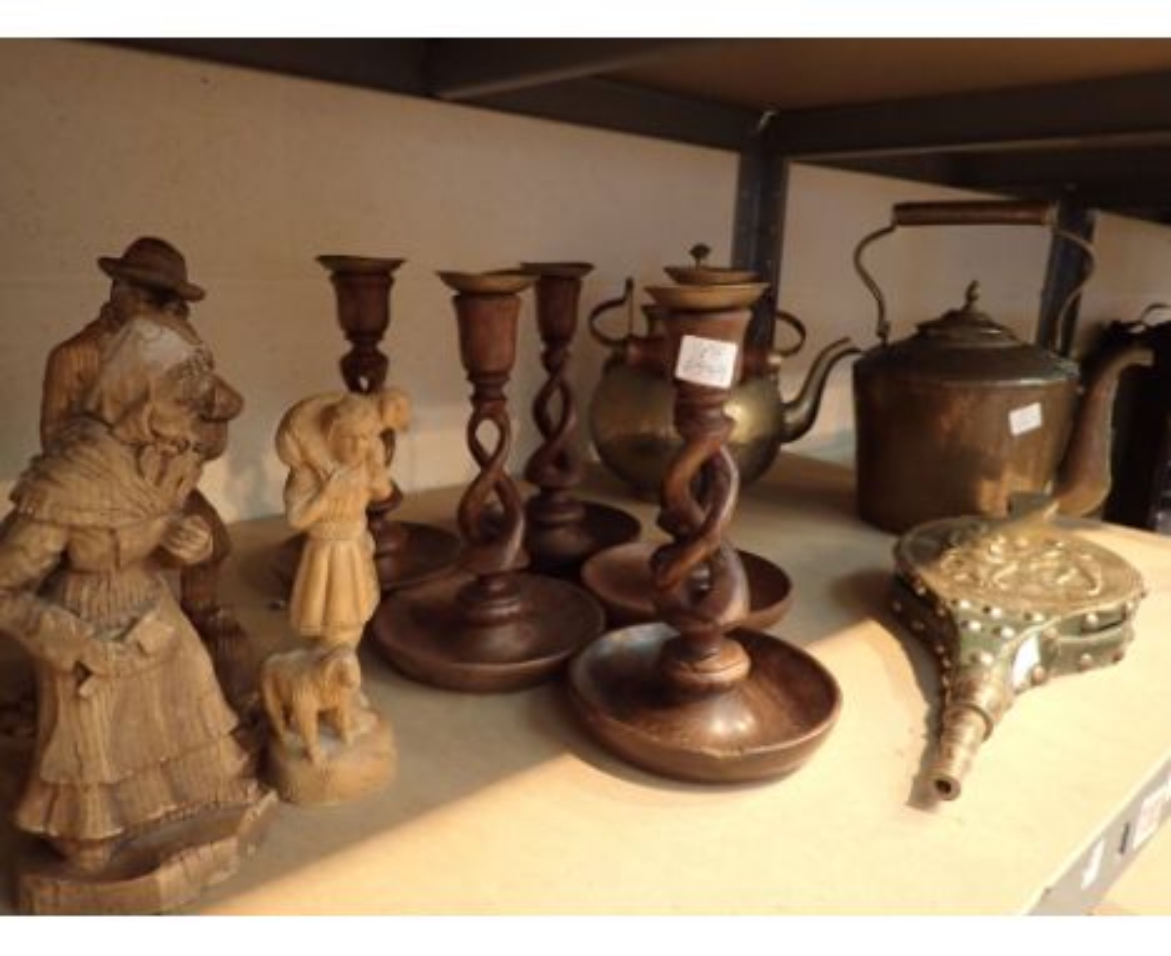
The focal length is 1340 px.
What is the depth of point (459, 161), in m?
1.242
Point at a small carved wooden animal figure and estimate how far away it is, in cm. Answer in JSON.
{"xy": [311, 694], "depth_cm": 77.0}
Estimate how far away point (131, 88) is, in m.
1.028
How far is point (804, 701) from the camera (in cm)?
87.6
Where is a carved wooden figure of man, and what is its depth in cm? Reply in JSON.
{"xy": [329, 599], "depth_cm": 77.6}
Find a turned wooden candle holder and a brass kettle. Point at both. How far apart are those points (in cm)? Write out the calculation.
Turned wooden candle holder: pixel (696, 634), depth ≈ 85.5 cm
Brass kettle: pixel (977, 401), depth ≈ 116.7 cm
Gap across the image ≈ 31.7 cm
Depth gap = 116.7 - 85.5 = 31.2 cm
Total distance = sqrt(gap across the image^2 + depth gap^2) = sqrt(31.7^2 + 31.2^2) = 44.5 cm
